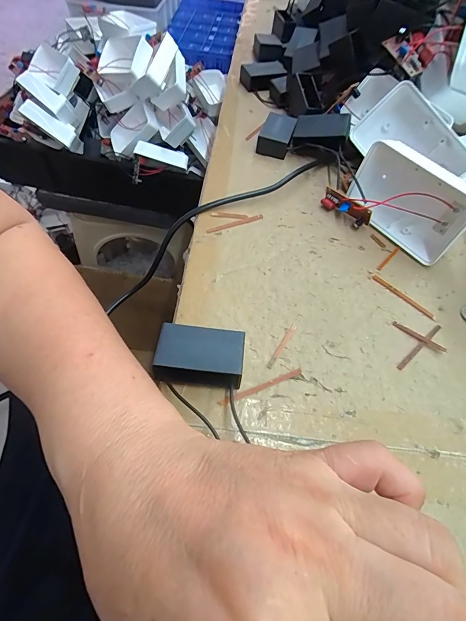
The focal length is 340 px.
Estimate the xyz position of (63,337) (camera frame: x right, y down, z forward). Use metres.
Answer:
(-0.081, 0.013, 0.164)

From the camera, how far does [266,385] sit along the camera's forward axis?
19.8 cm

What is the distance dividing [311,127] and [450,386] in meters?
0.248

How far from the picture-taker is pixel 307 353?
21.3 centimetres

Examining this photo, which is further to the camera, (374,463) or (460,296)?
(460,296)

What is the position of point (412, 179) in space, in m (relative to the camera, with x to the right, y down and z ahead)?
(0.135, -0.098, 0.257)

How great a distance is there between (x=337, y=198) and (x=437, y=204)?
0.072 m

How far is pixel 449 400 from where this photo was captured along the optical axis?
20.1 centimetres

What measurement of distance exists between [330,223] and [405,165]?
0.065 metres

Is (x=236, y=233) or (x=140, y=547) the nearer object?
(x=140, y=547)

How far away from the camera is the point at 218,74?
63.4 cm

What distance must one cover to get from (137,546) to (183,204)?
0.574 meters

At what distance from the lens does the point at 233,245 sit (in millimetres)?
259

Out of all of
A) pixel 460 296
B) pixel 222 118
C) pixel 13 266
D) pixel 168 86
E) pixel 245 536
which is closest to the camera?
pixel 245 536

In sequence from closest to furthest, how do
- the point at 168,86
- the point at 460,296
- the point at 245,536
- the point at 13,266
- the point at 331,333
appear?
1. the point at 245,536
2. the point at 13,266
3. the point at 331,333
4. the point at 460,296
5. the point at 168,86

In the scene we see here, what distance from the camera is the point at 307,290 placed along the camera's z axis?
0.239 meters

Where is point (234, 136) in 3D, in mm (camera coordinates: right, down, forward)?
(2, -174, 342)

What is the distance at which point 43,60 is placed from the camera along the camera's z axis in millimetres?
568

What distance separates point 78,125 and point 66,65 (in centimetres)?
8.3

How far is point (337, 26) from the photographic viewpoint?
356 mm

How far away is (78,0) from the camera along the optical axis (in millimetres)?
1267

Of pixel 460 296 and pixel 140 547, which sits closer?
pixel 140 547

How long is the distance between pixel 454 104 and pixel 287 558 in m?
0.363
